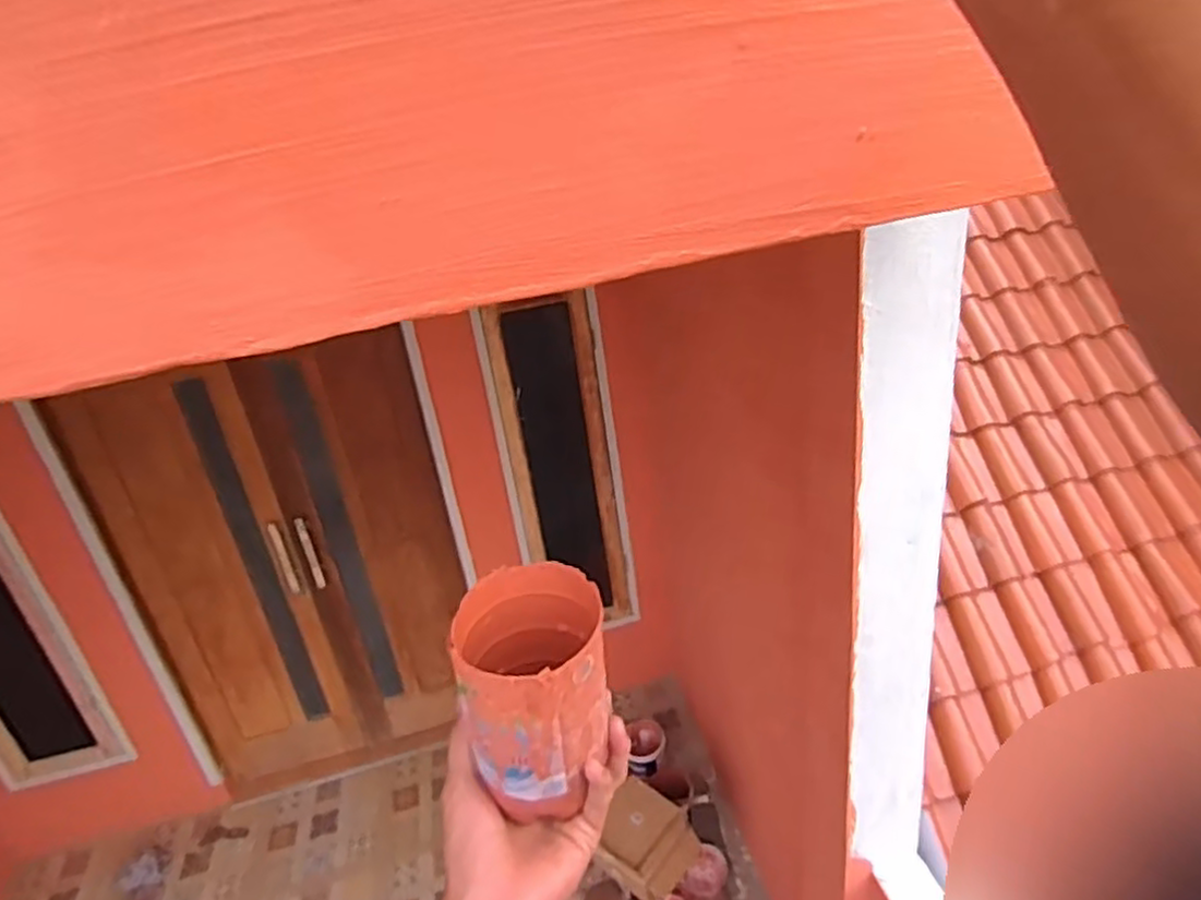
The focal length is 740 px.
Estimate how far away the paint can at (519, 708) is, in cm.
44.5
